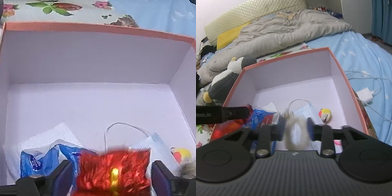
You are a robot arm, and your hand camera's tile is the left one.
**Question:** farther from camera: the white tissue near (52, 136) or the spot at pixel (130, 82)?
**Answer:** spot at pixel (130, 82)

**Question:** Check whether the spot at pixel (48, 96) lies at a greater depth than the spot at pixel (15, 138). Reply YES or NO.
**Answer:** YES

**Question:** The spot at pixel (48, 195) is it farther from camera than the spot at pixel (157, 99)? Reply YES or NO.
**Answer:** NO

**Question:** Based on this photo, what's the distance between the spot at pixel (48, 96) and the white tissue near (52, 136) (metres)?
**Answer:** 0.077

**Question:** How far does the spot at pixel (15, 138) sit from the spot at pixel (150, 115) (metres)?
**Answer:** 0.224

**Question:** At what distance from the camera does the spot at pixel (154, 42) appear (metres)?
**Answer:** 0.370

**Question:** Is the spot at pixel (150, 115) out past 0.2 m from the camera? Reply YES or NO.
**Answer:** YES

